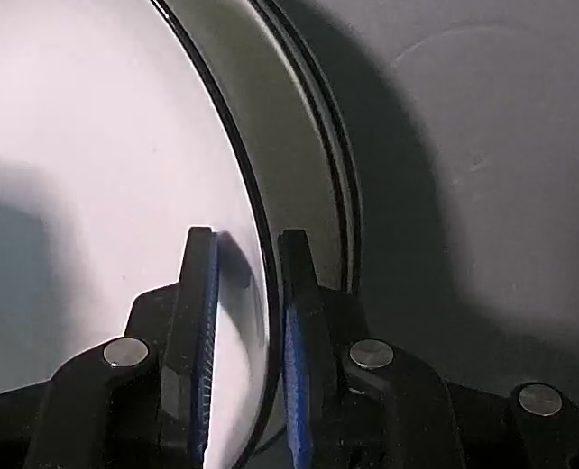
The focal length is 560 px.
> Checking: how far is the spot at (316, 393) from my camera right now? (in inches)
3 inches from the camera.
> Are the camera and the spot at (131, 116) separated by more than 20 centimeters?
No.
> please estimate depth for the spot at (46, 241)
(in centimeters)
I'd estimate 15 centimeters.
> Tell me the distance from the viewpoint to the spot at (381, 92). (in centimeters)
Roughly 13 centimeters from the viewpoint.
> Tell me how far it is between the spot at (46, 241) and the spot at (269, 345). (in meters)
Just about 0.08 meters.
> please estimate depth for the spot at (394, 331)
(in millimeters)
Close to 149 millimeters.
